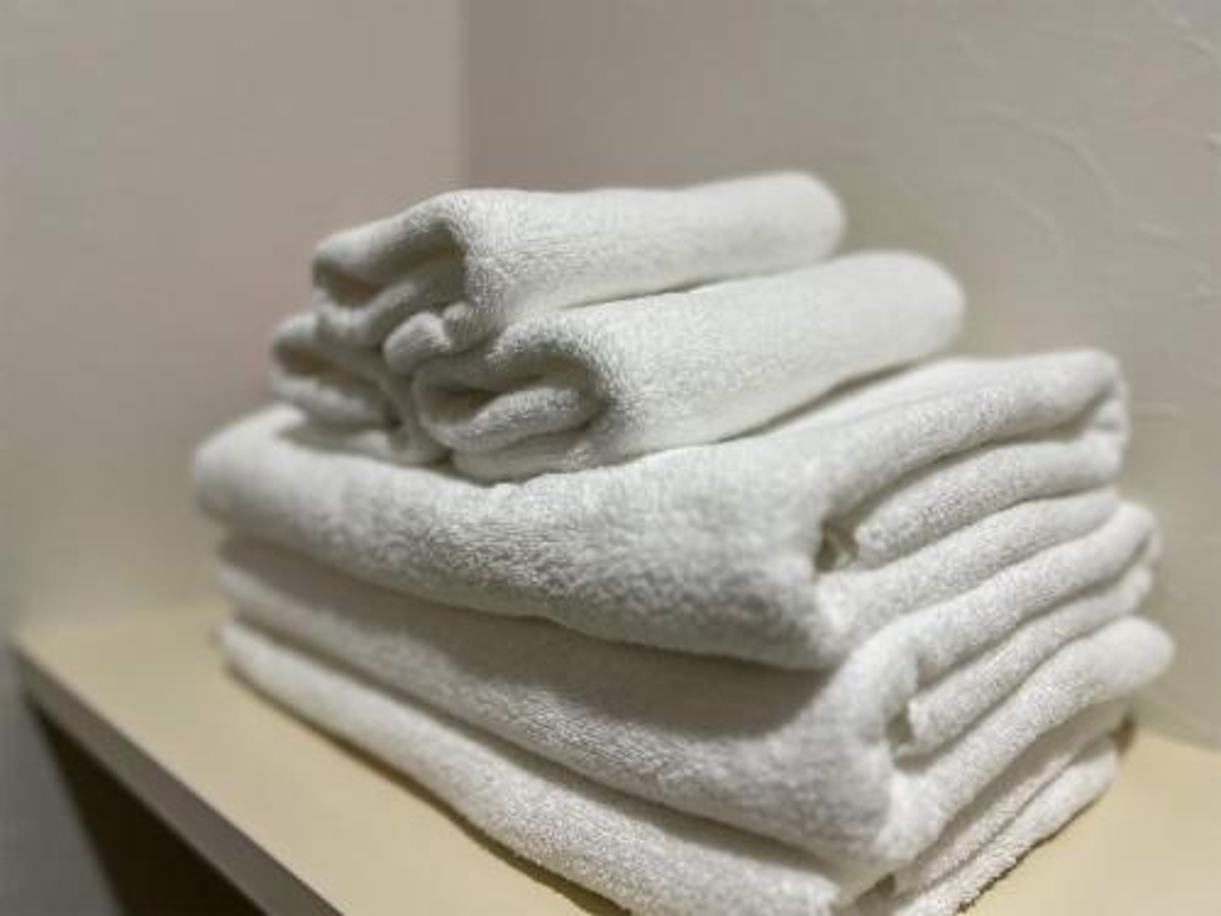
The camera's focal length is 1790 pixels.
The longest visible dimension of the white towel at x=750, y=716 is 36.0 cm.
